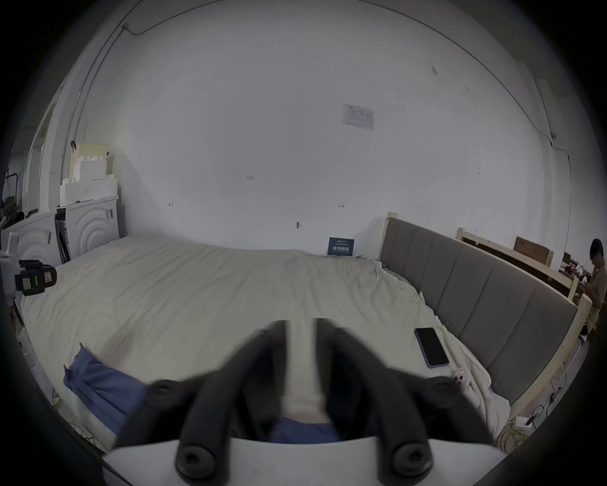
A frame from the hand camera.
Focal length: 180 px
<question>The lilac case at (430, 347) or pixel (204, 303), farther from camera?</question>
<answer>Pixel (204, 303).</answer>
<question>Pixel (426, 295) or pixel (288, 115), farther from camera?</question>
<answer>Pixel (288, 115).</answer>
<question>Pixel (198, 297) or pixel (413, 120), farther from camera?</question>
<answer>Pixel (413, 120).</answer>
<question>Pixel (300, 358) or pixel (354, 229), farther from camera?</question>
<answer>Pixel (354, 229).</answer>
